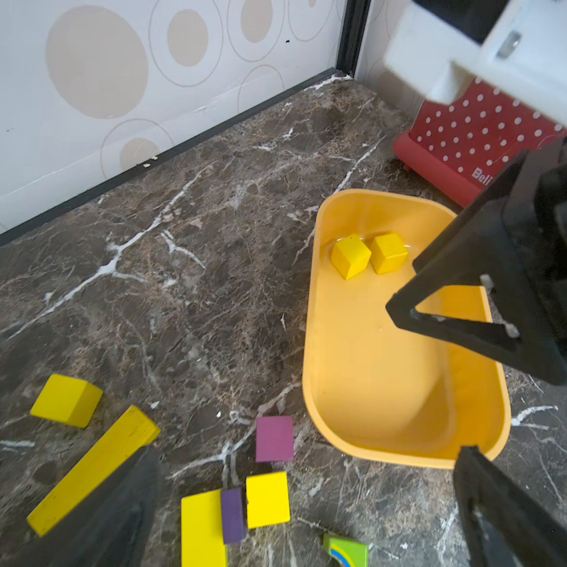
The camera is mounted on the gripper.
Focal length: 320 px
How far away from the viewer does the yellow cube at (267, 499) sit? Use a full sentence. The yellow cube at (267, 499) sits 231mm from the camera.
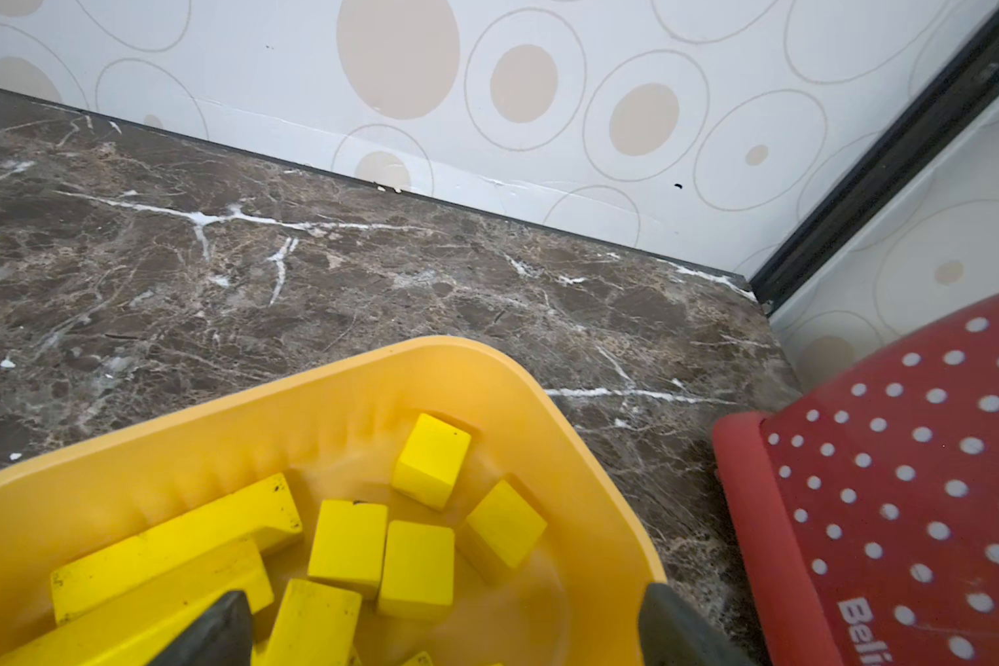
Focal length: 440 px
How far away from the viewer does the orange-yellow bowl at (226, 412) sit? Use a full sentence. The orange-yellow bowl at (226, 412) sits 181mm from the camera.
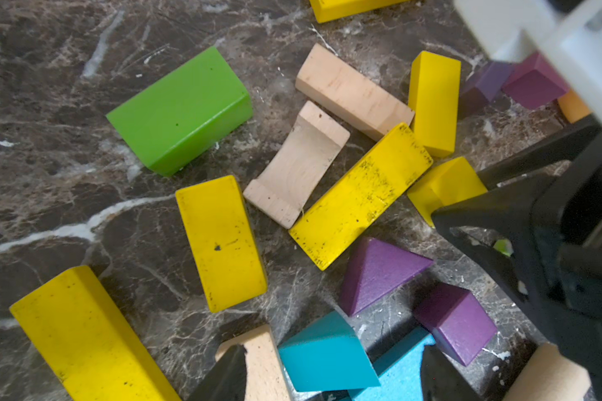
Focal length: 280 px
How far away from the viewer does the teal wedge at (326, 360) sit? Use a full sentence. The teal wedge at (326, 360) sits 147mm from the camera.
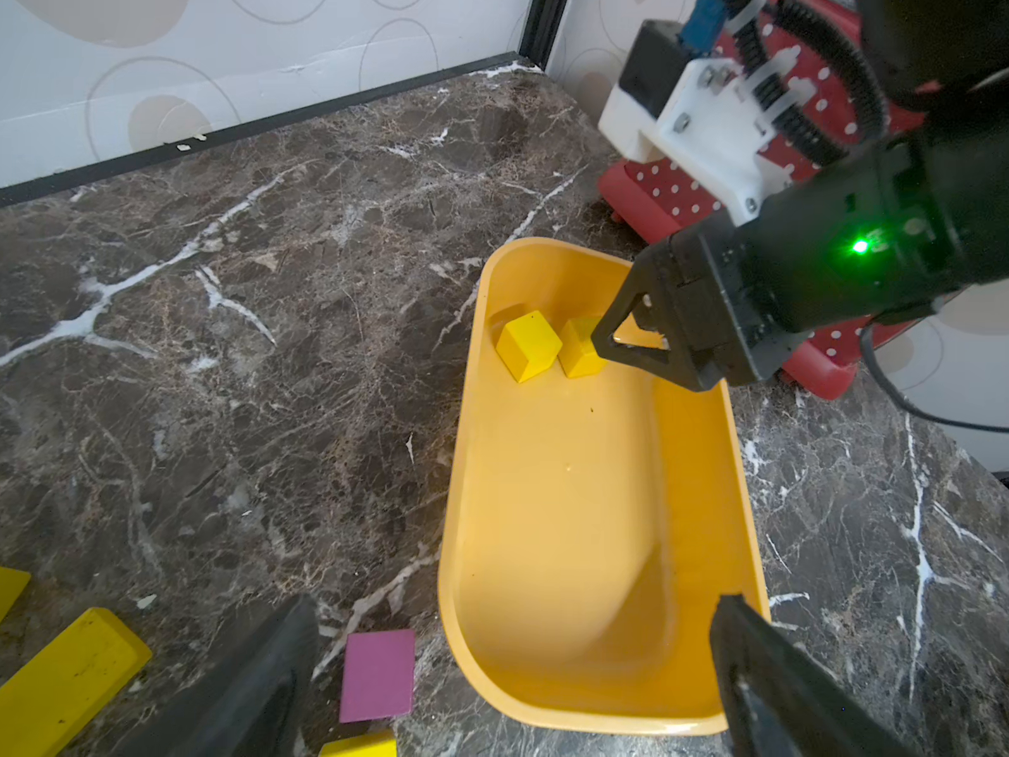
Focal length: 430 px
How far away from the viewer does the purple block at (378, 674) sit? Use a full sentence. The purple block at (378, 674) sits 183mm from the camera.
